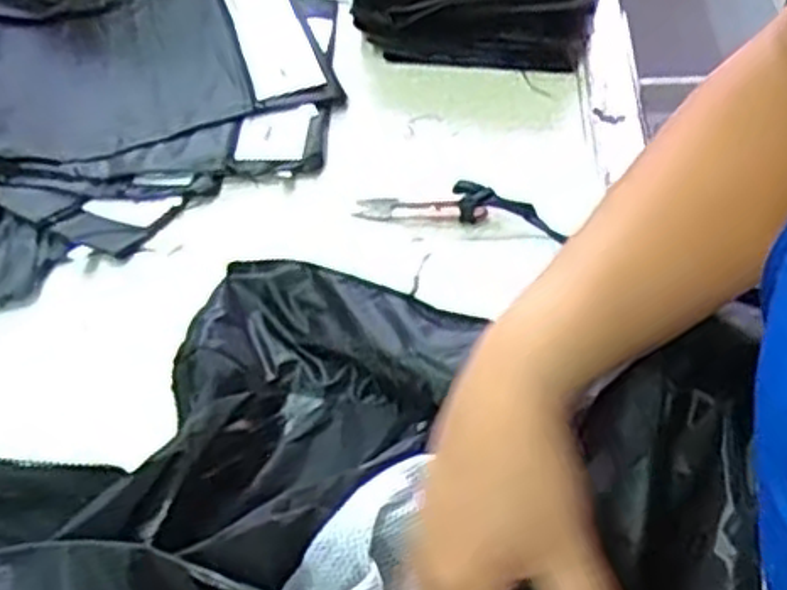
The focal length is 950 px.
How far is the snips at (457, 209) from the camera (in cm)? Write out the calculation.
Endpoints: (357, 201), (490, 207)
Real size: about 10.1 cm
Apparent size = sqrt((490 - 357)^2 + (207 - 201)^2) = 133 px
Distance from the camera = focal length * real size / apparent size = 950 * 10.1 / 133 = 72.1 cm
